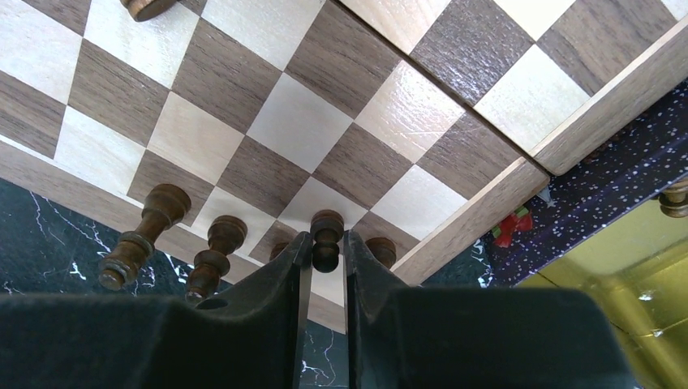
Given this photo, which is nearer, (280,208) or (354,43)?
(354,43)

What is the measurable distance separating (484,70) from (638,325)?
217mm

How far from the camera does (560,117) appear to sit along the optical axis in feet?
0.418

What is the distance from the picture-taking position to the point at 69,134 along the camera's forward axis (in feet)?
0.457

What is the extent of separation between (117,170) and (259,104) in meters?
0.072

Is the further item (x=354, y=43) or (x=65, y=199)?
(x=65, y=199)

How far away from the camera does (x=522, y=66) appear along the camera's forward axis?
118 millimetres

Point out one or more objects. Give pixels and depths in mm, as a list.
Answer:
- board (292,121): 133 mm

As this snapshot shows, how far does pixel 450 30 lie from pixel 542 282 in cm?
16.5

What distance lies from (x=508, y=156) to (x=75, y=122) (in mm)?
171

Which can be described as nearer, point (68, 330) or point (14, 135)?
point (68, 330)

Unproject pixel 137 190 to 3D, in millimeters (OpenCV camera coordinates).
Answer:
(-92, -3, 155)

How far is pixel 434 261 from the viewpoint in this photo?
17.3 centimetres

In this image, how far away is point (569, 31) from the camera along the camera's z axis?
0.365 ft

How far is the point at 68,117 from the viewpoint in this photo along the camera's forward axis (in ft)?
0.444

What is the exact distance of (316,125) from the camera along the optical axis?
0.133 m

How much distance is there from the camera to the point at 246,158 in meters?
0.143

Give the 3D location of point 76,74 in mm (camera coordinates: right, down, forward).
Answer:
(-96, -45, 125)
